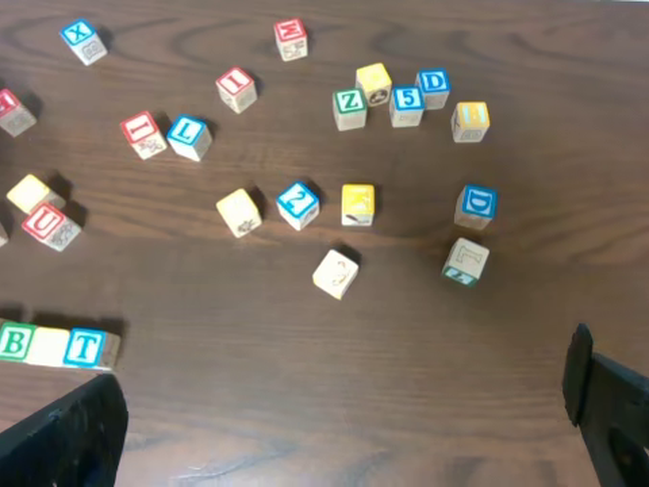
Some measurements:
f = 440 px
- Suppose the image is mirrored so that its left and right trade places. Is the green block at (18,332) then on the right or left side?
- right
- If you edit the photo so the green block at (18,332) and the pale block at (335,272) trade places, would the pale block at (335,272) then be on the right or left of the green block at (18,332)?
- left
